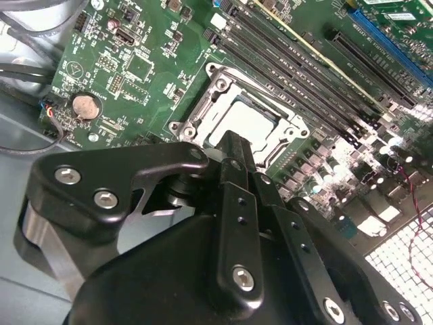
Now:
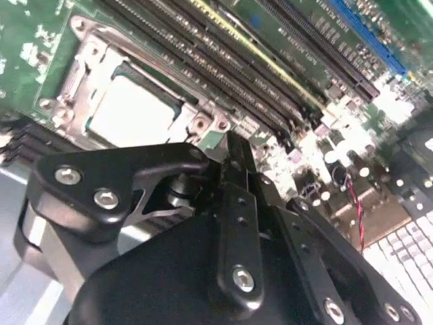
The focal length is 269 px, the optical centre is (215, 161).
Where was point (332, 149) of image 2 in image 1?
[384, 144]
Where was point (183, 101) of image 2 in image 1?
[280, 117]
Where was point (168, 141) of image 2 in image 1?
[265, 147]
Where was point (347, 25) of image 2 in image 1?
[393, 58]
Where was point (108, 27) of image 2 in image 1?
[232, 68]
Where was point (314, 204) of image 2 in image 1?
[371, 188]
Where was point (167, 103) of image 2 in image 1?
[269, 119]
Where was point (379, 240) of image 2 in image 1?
[427, 209]
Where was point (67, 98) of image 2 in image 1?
[195, 120]
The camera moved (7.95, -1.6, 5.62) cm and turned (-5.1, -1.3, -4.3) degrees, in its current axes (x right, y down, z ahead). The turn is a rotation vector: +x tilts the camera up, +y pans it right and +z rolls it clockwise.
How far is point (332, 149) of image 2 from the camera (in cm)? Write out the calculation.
Same point in image 1: (384, 144)
Lens distortion: small
Without the rotation = (384, 144) rotated by (5.1, 1.3, 4.3) degrees = (396, 133)
Disparity in x = 396 - 332 = 64 px
Pixels from centre = 396 - 215 = 181 px
Depth = (focal length * move right - pixels from centre * move ahead) / disparity = (269 * 7.95 - 181 * 5.62) / 64 = (2138.55 - 1017.22) / 64 = 1121.33 / 64 = 17.5 cm
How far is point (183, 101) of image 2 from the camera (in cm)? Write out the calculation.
Same point in image 1: (280, 117)
Lens distortion: small
Without the rotation = (280, 117) rotated by (5.1, 1.3, 4.3) degrees = (292, 97)
Disparity in x = 292 - 183 = 109 px
Pixels from centre = 292 - 215 = 77 px
Depth = (focal length * move right - pixels from centre * move ahead) / disparity = (269 * 7.95 - 77 * 5.62) / 109 = (2138.55 - 432.74) / 109 = 1705.81 / 109 = 15.6 cm
